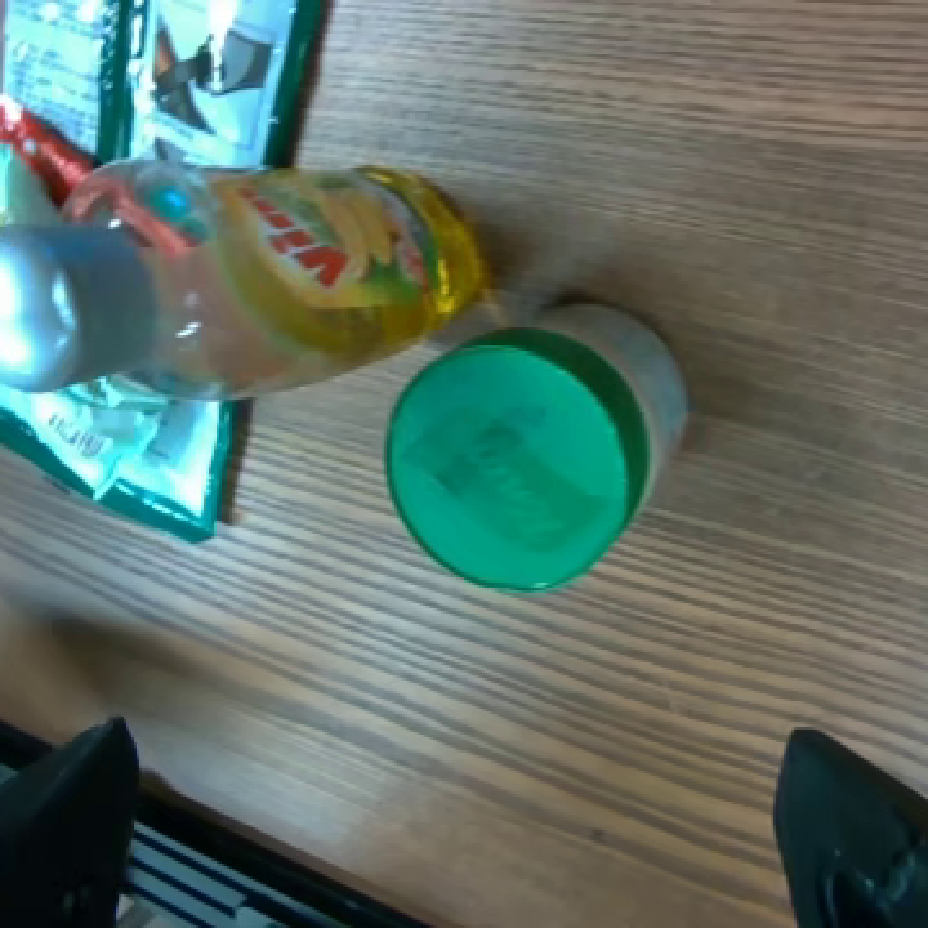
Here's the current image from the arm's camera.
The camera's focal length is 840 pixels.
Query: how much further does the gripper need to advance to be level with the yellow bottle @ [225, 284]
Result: 107 millimeters
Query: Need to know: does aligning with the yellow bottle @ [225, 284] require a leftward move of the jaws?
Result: yes
